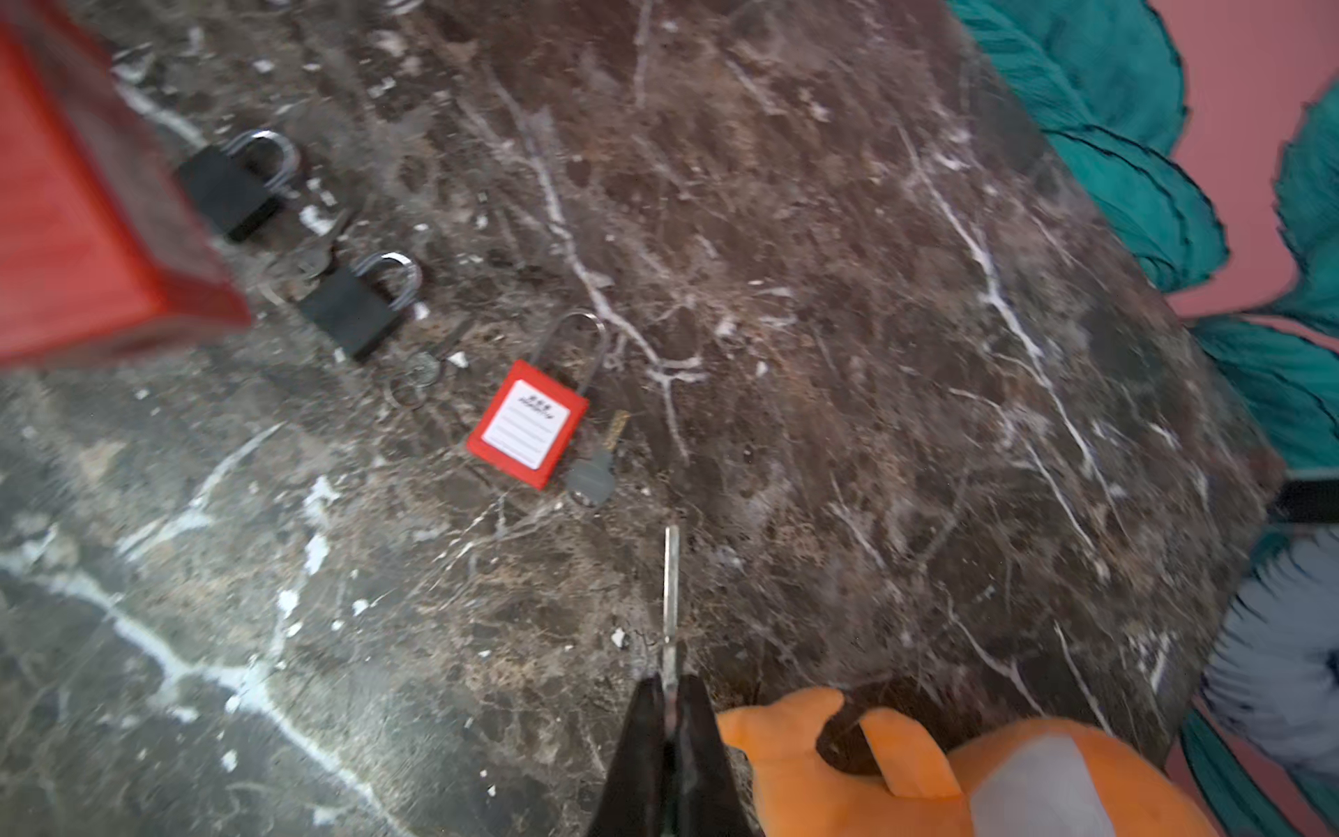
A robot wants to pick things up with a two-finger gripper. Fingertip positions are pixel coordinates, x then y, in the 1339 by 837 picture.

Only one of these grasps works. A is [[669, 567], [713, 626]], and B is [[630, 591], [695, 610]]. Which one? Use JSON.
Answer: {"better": "B", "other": "slips"}

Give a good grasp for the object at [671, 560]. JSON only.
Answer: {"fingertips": [[639, 565], [682, 626]]}

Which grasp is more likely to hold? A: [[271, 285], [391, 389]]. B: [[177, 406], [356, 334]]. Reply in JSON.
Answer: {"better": "A", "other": "finger_hits_object"}

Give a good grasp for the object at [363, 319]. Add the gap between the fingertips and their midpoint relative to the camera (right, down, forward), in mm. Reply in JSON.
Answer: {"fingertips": [[328, 258], [419, 342]], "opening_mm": 54, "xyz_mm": [-137, -57, 223]}

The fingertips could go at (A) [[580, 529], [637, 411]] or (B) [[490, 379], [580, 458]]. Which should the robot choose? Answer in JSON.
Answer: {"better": "B", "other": "misses"}

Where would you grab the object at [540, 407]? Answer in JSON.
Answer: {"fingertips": [[473, 395], [584, 460]]}

